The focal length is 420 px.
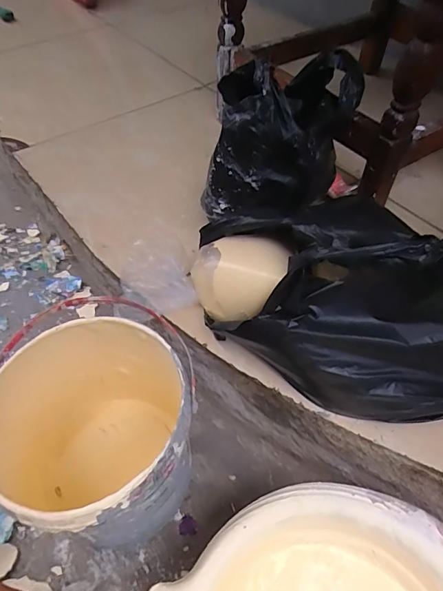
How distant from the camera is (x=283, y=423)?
1.615 feet

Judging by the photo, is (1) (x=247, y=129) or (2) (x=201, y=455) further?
(2) (x=201, y=455)

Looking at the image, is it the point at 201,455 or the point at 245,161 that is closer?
the point at 245,161

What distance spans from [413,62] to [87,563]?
0.64 m

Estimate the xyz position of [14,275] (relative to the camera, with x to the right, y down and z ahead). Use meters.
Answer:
(-0.347, -0.033, 0.709)

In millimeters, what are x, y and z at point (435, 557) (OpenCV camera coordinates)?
(192, 235, 379)

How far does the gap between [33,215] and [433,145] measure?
673mm

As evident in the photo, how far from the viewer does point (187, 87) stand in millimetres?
877

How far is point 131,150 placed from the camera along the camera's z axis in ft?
2.28

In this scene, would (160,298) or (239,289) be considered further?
(160,298)

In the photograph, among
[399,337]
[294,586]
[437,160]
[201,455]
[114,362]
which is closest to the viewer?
[399,337]

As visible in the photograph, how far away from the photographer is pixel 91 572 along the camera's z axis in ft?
1.48

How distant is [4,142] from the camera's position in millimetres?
776

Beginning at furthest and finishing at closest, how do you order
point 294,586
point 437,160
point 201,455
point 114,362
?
point 437,160
point 201,455
point 114,362
point 294,586

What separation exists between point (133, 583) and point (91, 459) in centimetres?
14.7

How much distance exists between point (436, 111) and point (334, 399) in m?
0.42

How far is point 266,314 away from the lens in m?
0.39

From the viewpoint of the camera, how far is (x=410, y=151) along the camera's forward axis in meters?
0.54

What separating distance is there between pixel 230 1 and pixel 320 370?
0.61 metres

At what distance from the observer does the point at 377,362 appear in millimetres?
381

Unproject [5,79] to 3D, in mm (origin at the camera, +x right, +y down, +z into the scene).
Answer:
(-493, -493, 966)

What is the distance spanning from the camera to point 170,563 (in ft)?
1.50

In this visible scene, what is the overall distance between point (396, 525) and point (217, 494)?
20.4cm
